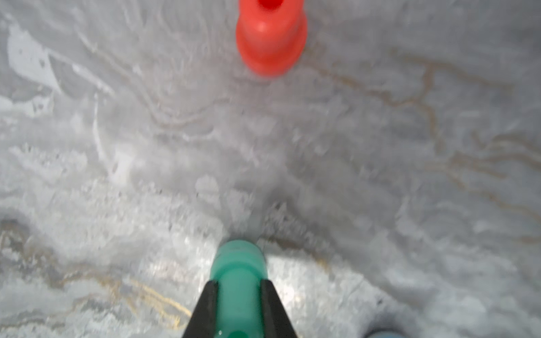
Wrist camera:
Query: how far is it the green stamp @ (238, 303) to the point at (411, 233)
Use mm. A rough figure will do. Digits only.
Result: 75
Query: If I'm looking through this camera, how far away is the green stamp @ (238, 303) in mm? A rough figure will do. Digits only.
Result: 78
Query: What's the depth to the point at (411, 233) in mm? A rough figure will do. Digits only.
Result: 103
Query: Distance of the point at (262, 173) from the lens in mm? A rough figure will do. Digits only.
Result: 99
